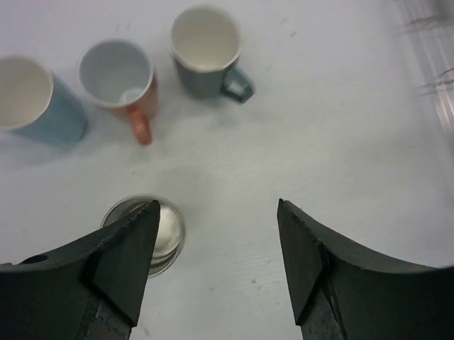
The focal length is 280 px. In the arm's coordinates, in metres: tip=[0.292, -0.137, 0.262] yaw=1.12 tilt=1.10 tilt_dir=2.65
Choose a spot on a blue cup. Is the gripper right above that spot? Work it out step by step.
Blue cup: at (28, 99)
Spot straight below the gripper: (206, 234)
Error right in the image ~ -0.190 m
Error up in the image ~ 0.130 m
Image right, in the arm's axes = (cos(yaw), sin(yaw)) = (cos(1.12), sin(1.12)) = (0.436, 0.900)
Image up, in the arm's axes = (-sin(yaw), cos(yaw)) = (-0.900, 0.436)
Move = error right * image right + error up * image up = -0.190 * (0.436, 0.900) + 0.130 * (-0.900, 0.436) = (-0.200, -0.114) m
New position = tip + move = (0.292, -0.137) + (-0.200, -0.114) = (0.092, -0.251) m
Length of the move = sqrt((-0.200)**2 + (-0.114)**2) = 0.230 m
Lined up (within 0.02 m)? 0.230 >= 0.02, so no
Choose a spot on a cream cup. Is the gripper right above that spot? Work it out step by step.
Cream cup: at (167, 232)
Spot straight below the gripper: (206, 234)
Error right in the image ~ -0.052 m
Error up in the image ~ 0.002 m
Image right, in the arm's axes = (cos(yaw), sin(yaw)) = (cos(1.12), sin(1.12)) = (0.436, 0.900)
Image up, in the arm's axes = (-sin(yaw), cos(yaw)) = (-0.900, 0.436)
Move = error right * image right + error up * image up = -0.052 * (0.436, 0.900) + 0.002 * (-0.900, 0.436) = (-0.024, -0.046) m
New position = tip + move = (0.292, -0.137) + (-0.024, -0.046) = (0.268, -0.183) m
Length of the move = sqrt((-0.024)**2 + (-0.046)**2) = 0.052 m
Lined up (within 0.02 m)? 0.052 >= 0.02, so no
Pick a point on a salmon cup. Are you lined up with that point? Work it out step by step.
Salmon cup: at (117, 74)
Spot straight below the gripper: (206, 234)
Error right in the image ~ -0.109 m
Error up in the image ~ 0.175 m
Image right, in the arm's axes = (cos(yaw), sin(yaw)) = (cos(1.12), sin(1.12)) = (0.436, 0.900)
Image up, in the arm's axes = (-sin(yaw), cos(yaw)) = (-0.900, 0.436)
Move = error right * image right + error up * image up = -0.109 * (0.436, 0.900) + 0.175 * (-0.900, 0.436) = (-0.205, -0.022) m
New position = tip + move = (0.292, -0.137) + (-0.205, -0.022) = (0.087, -0.159) m
Length of the move = sqrt((-0.205)**2 + (-0.022)**2) = 0.206 m
Lined up (within 0.02 m)? 0.206 >= 0.02, so no
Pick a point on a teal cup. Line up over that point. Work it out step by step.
Teal cup: at (206, 46)
Spot straight below the gripper: (206, 234)
Error right in the image ~ -0.008 m
Error up in the image ~ 0.200 m
Image right, in the arm's axes = (cos(yaw), sin(yaw)) = (cos(1.12), sin(1.12)) = (0.436, 0.900)
Image up, in the arm's axes = (-sin(yaw), cos(yaw)) = (-0.900, 0.436)
Move = error right * image right + error up * image up = -0.008 * (0.436, 0.900) + 0.200 * (-0.900, 0.436) = (-0.183, 0.080) m
New position = tip + move = (0.292, -0.137) + (-0.183, 0.080) = (0.109, -0.057) m
Length of the move = sqrt((-0.183)**2 + 0.080**2) = 0.200 m
Lined up already (within 0.02 m)? 0.200 >= 0.02, so no
